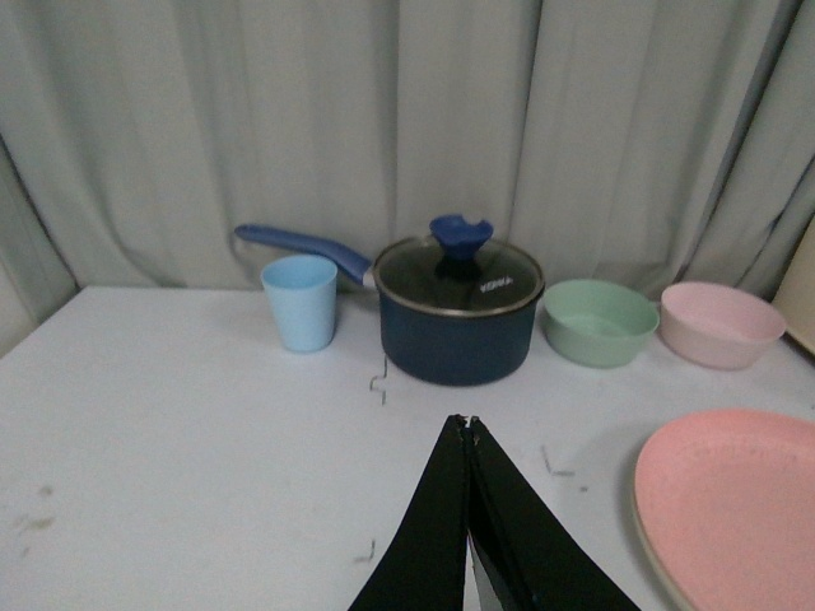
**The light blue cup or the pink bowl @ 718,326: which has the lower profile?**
the pink bowl

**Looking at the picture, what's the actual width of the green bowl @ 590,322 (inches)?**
approximately 4.5 inches

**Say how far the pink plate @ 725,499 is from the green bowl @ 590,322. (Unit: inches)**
approximately 9.7 inches

